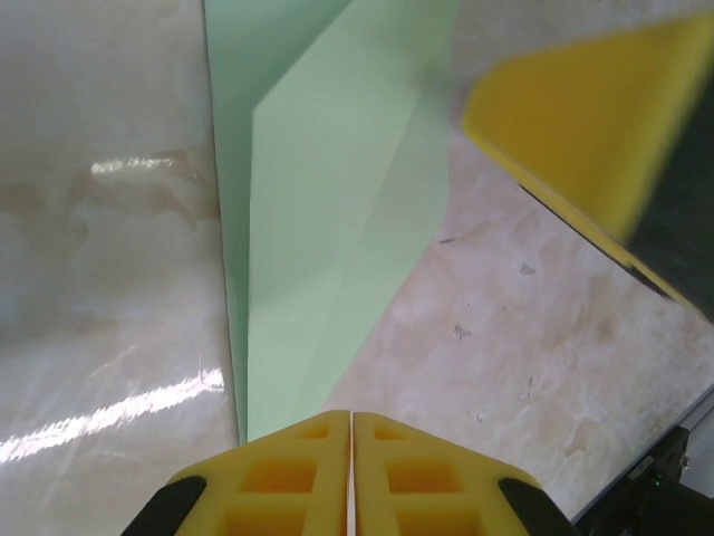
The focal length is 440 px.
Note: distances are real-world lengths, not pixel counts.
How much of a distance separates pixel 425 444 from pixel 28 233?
0.099 metres

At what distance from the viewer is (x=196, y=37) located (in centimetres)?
11.3

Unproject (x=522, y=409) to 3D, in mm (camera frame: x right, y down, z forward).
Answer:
(100, 80, 253)

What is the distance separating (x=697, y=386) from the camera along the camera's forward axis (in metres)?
0.465

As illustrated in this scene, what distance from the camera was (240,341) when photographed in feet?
0.455

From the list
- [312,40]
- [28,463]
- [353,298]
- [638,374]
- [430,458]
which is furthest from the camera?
[638,374]

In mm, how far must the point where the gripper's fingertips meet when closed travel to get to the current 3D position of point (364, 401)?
85

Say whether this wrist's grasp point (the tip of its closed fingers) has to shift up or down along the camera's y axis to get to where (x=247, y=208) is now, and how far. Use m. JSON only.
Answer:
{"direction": "up", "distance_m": 0.053}

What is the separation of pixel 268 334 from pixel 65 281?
60mm

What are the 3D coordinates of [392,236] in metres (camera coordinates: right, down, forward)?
(0.016, -0.013, 0.167)

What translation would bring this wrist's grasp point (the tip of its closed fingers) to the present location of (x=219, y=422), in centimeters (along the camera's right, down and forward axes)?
(-4.3, 1.4, 4.7)

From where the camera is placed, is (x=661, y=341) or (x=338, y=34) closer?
(x=338, y=34)

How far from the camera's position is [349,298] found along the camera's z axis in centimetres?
16.1

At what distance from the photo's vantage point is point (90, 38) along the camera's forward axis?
100mm

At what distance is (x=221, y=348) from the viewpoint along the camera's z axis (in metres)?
0.136

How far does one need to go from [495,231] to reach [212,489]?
17.4 cm

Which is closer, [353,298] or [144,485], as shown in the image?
[144,485]

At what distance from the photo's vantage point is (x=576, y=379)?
11.27 inches

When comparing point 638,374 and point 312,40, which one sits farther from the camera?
point 638,374

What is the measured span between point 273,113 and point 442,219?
0.083m

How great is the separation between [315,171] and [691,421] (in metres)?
0.546

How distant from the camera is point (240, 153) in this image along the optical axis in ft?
0.413

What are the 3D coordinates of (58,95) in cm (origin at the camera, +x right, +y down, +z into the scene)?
(-6.6, -4.0, 9.9)

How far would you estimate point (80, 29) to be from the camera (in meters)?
0.098

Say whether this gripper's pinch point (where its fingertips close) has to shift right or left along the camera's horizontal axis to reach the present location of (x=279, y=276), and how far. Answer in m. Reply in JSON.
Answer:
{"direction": "left", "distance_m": 0.024}

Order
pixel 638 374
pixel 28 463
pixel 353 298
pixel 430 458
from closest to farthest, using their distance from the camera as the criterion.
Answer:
pixel 430 458 < pixel 28 463 < pixel 353 298 < pixel 638 374

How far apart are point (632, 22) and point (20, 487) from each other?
0.327m
